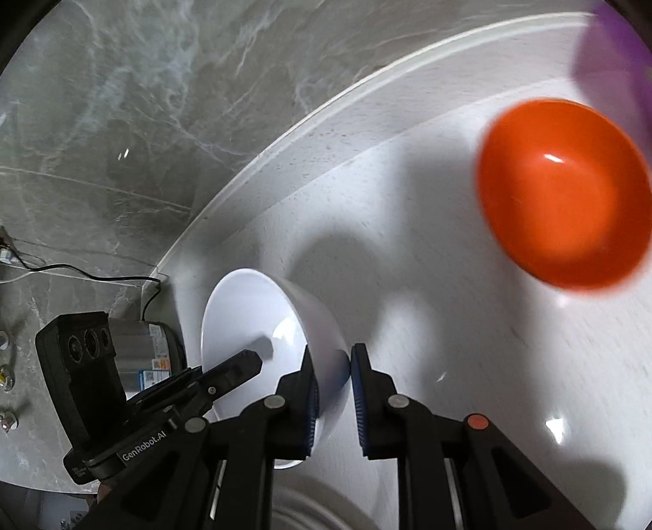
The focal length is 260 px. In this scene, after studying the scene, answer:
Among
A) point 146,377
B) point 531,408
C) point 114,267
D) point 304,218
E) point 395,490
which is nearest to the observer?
point 531,408

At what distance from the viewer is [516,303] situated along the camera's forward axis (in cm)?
12.2

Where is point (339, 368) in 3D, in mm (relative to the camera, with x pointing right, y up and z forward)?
(6, -45, 107)

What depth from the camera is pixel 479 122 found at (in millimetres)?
149

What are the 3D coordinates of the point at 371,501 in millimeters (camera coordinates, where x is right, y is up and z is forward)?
(37, -194, 147)

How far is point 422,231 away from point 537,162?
0.096m

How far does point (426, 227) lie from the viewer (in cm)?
16.9

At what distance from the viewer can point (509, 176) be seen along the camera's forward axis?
0.372 ft

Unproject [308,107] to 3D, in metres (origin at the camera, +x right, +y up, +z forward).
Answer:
(-0.014, 0.124, 0.179)

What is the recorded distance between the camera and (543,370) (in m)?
0.102

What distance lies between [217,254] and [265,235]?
119 mm

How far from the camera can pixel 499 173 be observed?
0.110 meters

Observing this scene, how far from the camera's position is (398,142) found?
7.64 inches

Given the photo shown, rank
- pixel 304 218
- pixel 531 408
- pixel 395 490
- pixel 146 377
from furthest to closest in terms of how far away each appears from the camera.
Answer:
pixel 146 377, pixel 304 218, pixel 395 490, pixel 531 408

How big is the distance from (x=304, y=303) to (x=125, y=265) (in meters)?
0.454

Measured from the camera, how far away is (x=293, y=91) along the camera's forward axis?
0.162 metres

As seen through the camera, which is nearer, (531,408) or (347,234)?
(531,408)

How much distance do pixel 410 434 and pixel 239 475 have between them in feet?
0.154

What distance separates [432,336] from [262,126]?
0.204 metres

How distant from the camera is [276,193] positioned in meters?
0.268

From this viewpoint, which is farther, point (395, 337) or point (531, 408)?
point (395, 337)

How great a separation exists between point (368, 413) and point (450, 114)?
0.208 metres

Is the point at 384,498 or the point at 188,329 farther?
the point at 188,329
